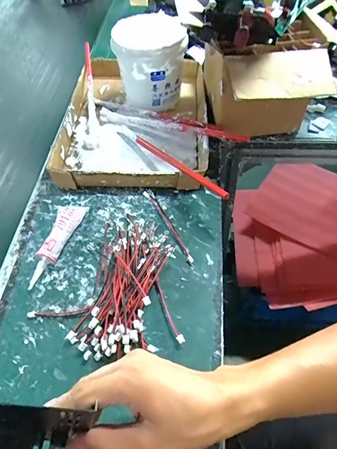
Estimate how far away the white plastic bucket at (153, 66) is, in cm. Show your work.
Edge pixels: (160, 10), (160, 111)
Real size ≈ 18.0 cm
Size in the image = 111 − 10 = 101 px
Focal length ≈ 330 px
Distance from the camera = focal length × real size ÷ size in the image = 330 × 18.0 ÷ 101 = 58.8 cm
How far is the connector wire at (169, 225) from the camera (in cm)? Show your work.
Edge pixels: (145, 190), (193, 262)
Real size ≈ 12.0 cm
Size in the image = √((193 − 145)² + (262 − 190)²) = 87 px
Distance from the camera = focal length × real size ÷ size in the image = 330 × 12.0 ÷ 87 = 45.5 cm
